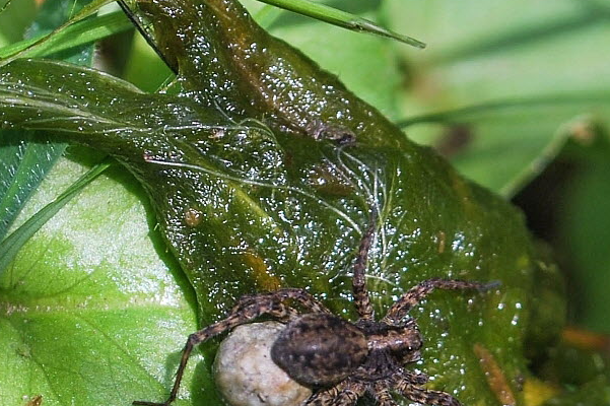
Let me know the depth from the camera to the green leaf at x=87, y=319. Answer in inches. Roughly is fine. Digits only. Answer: 2
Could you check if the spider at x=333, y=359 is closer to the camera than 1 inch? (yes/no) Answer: No
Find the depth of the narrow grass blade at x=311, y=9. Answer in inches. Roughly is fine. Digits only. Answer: 2
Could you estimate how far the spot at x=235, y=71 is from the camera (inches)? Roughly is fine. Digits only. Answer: 2
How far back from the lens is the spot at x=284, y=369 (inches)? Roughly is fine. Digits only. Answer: 2
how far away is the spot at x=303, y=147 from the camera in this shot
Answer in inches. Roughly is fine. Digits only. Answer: 2
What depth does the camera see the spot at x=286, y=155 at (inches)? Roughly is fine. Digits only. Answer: 2
